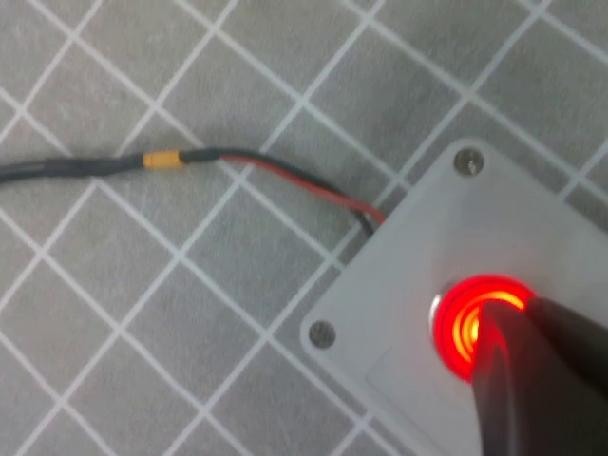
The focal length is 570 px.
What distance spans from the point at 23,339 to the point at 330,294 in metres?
0.159

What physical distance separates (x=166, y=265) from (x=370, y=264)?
11.0cm

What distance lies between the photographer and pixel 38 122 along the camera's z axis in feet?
0.830

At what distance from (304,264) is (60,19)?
153 millimetres

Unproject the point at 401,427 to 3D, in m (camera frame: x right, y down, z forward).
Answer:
(0.027, 0.050, 0.151)

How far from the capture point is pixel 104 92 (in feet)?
0.811

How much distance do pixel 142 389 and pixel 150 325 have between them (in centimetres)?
2.6

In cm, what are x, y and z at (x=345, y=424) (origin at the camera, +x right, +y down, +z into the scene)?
(1.8, 7.2, 21.8)

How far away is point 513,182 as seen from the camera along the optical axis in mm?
149

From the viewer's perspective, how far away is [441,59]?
0.219m

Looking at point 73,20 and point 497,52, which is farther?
point 73,20

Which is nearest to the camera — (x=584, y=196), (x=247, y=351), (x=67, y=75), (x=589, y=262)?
(x=589, y=262)

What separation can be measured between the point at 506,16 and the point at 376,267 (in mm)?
121

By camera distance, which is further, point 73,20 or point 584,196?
point 73,20

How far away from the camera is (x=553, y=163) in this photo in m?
0.208

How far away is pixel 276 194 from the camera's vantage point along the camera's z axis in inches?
9.03

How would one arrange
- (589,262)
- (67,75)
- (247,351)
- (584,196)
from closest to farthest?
1. (589,262)
2. (584,196)
3. (247,351)
4. (67,75)

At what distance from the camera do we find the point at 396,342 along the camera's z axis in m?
0.152

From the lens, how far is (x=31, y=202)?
251 mm

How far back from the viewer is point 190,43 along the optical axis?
0.241m

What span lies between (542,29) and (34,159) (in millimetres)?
212

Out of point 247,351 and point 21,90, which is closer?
point 247,351

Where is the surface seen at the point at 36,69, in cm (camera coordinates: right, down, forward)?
(-11.4, -7.3, 25.5)
